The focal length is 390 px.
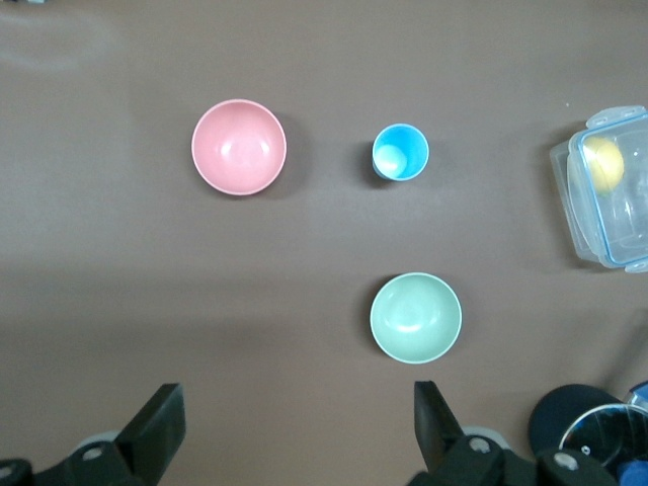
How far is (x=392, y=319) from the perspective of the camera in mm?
607

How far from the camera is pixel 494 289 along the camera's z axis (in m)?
0.625

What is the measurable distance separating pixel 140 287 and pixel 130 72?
0.335 m

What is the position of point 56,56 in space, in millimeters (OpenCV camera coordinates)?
(-418, -292, 601)

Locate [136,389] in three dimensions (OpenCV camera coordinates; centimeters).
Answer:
(-30.7, 23.3, 62.7)

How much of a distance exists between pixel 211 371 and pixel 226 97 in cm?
43.3

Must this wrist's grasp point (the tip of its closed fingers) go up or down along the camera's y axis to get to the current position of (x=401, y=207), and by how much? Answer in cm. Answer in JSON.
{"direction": "up", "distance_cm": 11.9}

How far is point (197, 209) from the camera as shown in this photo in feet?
2.014

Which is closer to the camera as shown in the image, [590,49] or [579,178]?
[579,178]

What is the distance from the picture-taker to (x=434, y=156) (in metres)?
0.613

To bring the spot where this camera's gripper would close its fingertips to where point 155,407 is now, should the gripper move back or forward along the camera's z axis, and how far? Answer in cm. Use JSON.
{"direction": "back", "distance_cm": 3.5}

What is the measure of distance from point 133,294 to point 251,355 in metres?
0.212

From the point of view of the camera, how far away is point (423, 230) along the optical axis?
2.033 ft

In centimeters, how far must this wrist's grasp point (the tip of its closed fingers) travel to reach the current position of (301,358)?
48.0

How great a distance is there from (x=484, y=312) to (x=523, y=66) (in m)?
0.393

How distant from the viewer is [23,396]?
2.051 feet

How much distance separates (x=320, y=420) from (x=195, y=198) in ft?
1.335

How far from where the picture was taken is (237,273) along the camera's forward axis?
0.619 metres

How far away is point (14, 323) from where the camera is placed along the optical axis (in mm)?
619

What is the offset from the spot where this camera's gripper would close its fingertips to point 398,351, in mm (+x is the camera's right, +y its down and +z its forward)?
(119, 102, 425)

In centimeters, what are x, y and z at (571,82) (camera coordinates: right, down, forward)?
(38.5, -25.5, 61.0)

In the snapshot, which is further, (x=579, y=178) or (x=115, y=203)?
(x=115, y=203)

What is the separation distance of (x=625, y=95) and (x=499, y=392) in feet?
1.679

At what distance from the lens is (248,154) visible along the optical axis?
595 mm
